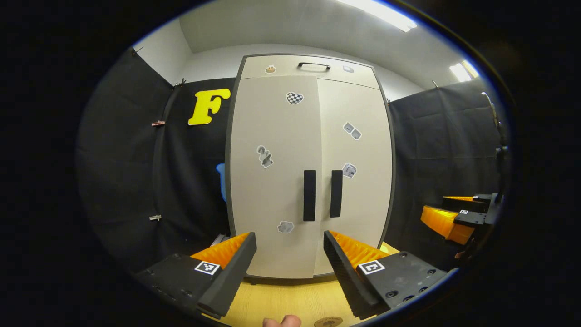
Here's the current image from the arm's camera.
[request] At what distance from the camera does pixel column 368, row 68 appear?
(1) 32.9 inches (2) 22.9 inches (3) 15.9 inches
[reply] (3) 15.9 inches
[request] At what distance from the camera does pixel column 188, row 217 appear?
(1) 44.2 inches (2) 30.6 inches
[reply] (2) 30.6 inches
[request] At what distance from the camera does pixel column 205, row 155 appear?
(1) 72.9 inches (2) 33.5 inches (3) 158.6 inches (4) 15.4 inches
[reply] (2) 33.5 inches
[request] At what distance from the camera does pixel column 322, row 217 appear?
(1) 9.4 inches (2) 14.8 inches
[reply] (2) 14.8 inches
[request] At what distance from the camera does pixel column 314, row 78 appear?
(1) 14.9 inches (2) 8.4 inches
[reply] (1) 14.9 inches
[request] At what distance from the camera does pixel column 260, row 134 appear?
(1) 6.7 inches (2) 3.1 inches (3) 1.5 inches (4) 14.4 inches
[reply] (4) 14.4 inches
